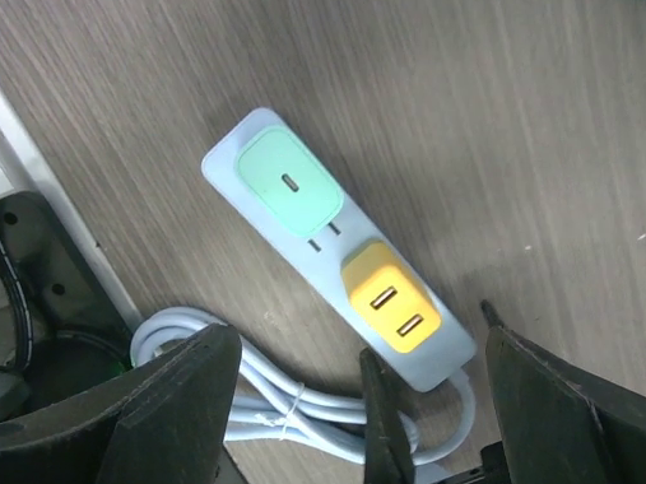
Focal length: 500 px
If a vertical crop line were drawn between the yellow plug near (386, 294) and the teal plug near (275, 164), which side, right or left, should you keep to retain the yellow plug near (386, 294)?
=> Right
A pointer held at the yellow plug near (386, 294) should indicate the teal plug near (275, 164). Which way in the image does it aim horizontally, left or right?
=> Left
